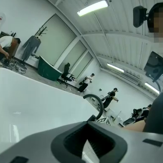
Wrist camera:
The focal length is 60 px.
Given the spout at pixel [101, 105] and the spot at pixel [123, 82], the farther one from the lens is the spot at pixel [123, 82].
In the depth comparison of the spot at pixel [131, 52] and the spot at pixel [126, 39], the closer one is the spot at pixel [126, 39].
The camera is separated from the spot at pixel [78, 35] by 2.99m.
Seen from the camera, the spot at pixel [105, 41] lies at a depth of 2.48m.
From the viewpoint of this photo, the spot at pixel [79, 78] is 4.28m away.
